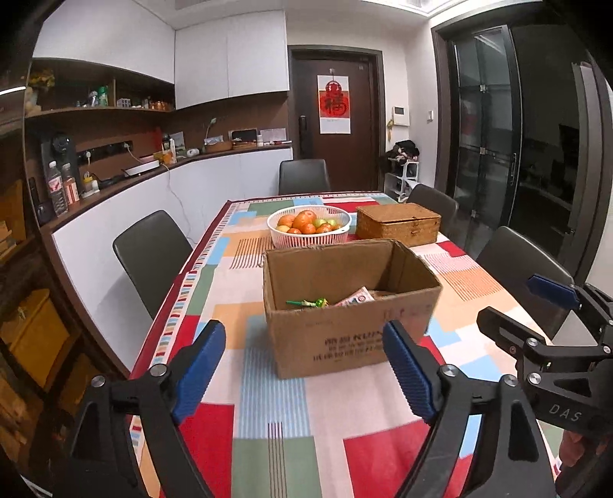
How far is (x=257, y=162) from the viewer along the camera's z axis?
1.89 meters

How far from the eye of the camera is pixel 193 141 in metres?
1.95

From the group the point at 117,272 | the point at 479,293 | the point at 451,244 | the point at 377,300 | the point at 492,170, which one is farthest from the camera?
the point at 492,170

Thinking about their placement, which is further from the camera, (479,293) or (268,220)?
(268,220)

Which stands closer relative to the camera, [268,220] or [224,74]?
[268,220]

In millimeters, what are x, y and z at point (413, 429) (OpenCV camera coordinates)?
(152, 233, 238)

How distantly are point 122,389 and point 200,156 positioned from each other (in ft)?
7.14

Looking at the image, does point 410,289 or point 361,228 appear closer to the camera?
point 410,289

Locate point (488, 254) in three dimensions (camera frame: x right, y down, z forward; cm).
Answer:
(61.9, -1.9, 61.2)

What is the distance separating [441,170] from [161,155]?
233.4cm

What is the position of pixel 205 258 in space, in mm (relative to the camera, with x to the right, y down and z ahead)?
(-295, -7, 666)

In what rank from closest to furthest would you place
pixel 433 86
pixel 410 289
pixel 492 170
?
1. pixel 410 289
2. pixel 492 170
3. pixel 433 86

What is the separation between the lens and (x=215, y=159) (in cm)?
183.2

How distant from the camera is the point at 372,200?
111.5cm

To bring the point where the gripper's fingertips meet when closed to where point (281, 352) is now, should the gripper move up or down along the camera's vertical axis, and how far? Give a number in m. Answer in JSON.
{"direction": "down", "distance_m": 0.084}

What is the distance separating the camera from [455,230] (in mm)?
1786

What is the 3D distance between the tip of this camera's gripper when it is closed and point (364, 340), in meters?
0.20

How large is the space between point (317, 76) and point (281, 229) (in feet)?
7.20

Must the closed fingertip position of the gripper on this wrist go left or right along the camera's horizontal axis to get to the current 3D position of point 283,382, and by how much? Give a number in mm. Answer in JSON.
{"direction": "left", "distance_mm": 31}

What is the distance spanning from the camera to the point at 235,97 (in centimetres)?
160.3

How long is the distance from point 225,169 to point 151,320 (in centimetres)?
140.3

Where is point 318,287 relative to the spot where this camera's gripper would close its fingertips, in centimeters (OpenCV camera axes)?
(2.6, 1.4, 29.4)

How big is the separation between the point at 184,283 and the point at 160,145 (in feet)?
6.93

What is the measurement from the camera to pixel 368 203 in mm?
1093

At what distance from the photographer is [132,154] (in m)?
1.39

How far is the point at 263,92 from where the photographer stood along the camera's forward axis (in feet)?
5.19

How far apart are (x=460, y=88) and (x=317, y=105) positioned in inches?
57.26
